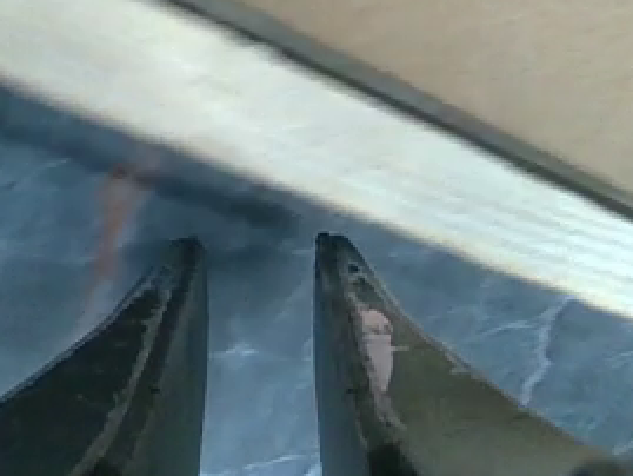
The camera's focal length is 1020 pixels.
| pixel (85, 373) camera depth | 9.4 centimeters |
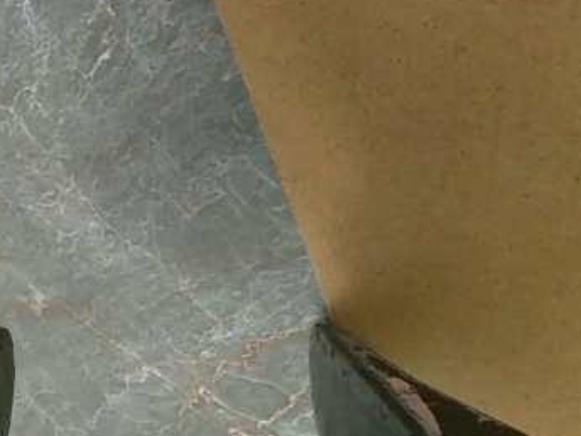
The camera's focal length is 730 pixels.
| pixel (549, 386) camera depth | 12.4 centimeters |
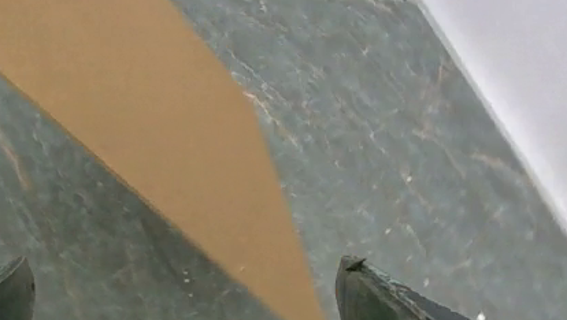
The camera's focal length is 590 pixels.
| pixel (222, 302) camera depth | 47.9 centimeters |
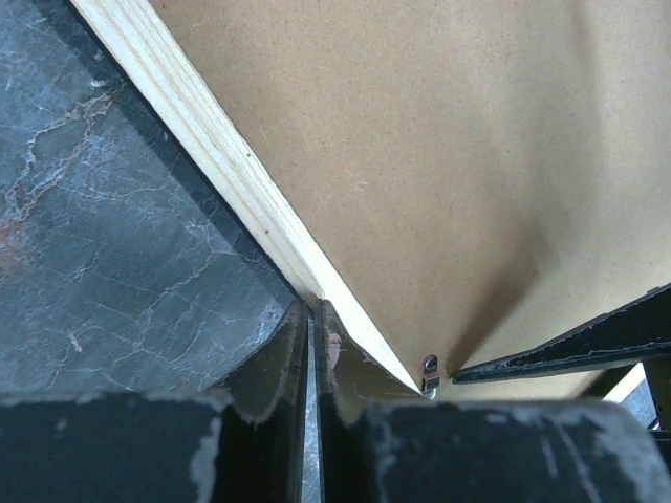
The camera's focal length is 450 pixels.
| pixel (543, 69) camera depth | 18.0 centimeters |
